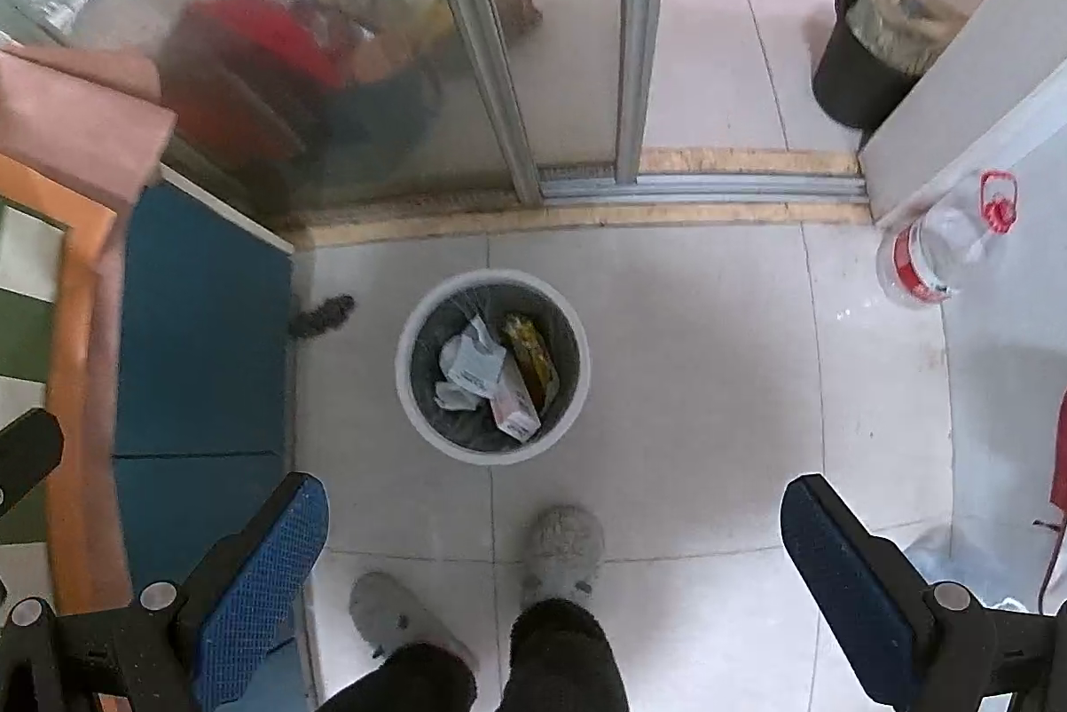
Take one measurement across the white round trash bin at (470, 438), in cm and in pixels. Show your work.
True size ≈ 25.3 cm
Edges: (492, 269), (492, 464)
Size in pixels = 464 - 269 = 195 px
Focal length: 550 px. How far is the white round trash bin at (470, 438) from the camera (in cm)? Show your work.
Depth = focal length × true size / size in pixels = 550 × 25.3 / 195 = 71.4 cm
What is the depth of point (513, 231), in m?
1.01
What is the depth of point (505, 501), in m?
0.91
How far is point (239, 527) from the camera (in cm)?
68.3
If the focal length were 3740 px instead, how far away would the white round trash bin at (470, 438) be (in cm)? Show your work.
Depth = focal length × true size / size in pixels = 3740 × 25.3 / 195 = 485.2 cm
